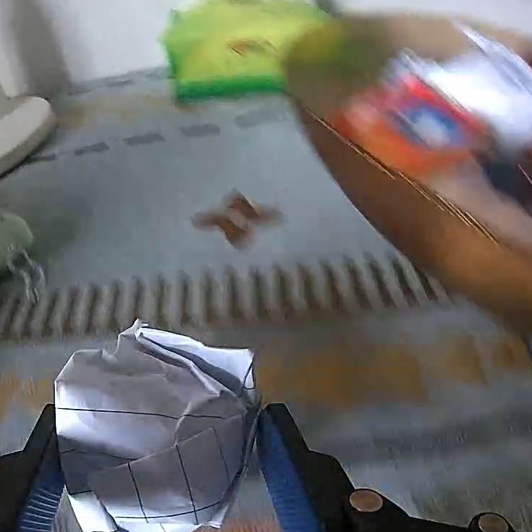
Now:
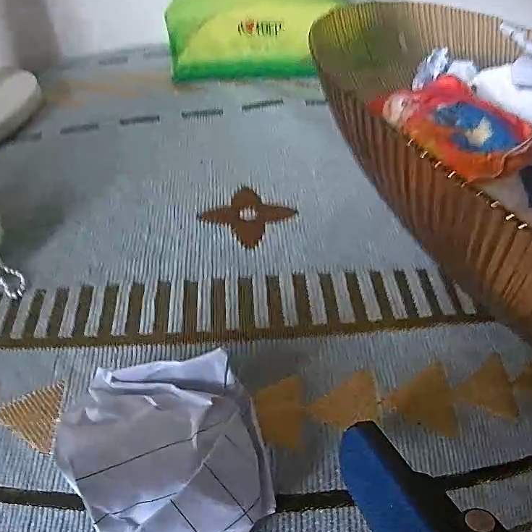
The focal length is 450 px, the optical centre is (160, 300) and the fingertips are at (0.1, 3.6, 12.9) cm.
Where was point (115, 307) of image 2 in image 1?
[121, 304]
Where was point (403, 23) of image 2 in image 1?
[379, 36]
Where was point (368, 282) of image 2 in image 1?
[345, 273]
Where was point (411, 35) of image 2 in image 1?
[386, 46]
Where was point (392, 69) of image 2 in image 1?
[367, 79]
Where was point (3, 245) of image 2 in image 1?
[29, 245]
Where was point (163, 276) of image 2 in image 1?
[163, 275]
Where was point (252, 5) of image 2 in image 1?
[242, 26]
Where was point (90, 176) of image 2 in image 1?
[100, 192]
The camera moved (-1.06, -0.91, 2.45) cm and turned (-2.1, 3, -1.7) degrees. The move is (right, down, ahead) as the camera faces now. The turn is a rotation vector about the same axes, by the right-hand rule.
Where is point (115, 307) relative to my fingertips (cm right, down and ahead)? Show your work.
In image 1: (121, 304)
Lens distortion: small
Corrected for the turn = (121, 304) rotated by (2.1, -3, 1.7) degrees = (97, 286)
Parallax in y = 286 − 307 = -21 px
Pixels from centre = 286 − 300 = -14 px
Depth = (focal length × move down − pixels from centre × move ahead) / parallax = (450 × (-0.91) − (-14) × 2.45) / (-21) = (-409.5 − (-34.3)) / (-21) = -375.2 / (-21) = 17.9 cm
Right of the camera = (x − centre x) × depth / focal length = (115 − 160) × 17.9 / 450 = -1.8 cm
Down from the camera = (y − centre y) × depth / focal length = (307 − 300) × 17.9 / 450 = 0.3 cm
Offset = (right, down, depth) − fingertips = (-1.8, 0.3, 17.9) − (0.1, 3.6, 12.9) = (-1.9, -3.3, 5.0) cm
Would closing now pinch that exact spot? no
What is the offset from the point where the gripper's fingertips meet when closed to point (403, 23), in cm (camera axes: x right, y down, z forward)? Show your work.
In image 1: (379, 36)
Lens distortion: too large to triangulate
Depth ≈ 19.1 cm
Right of the camera ≈ 13.8 cm
Down from the camera ≈ -15.7 cm
Offset = (right, down, depth) − fingertips = (13.8, -15.7, 19.1) − (0.1, 3.6, 12.9) = (13.7, -19.3, 6.2) cm
Would closing now pinch that exact spot? no
